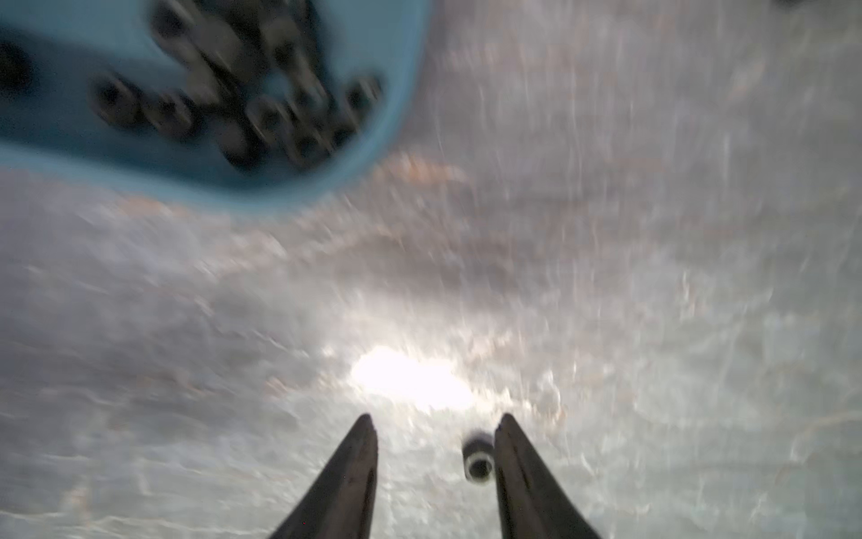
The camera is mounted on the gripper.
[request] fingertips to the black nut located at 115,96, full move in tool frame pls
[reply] Left 146 millimeters, up 90 millimeters, forward 91 millimeters
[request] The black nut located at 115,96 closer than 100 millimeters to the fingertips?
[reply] No
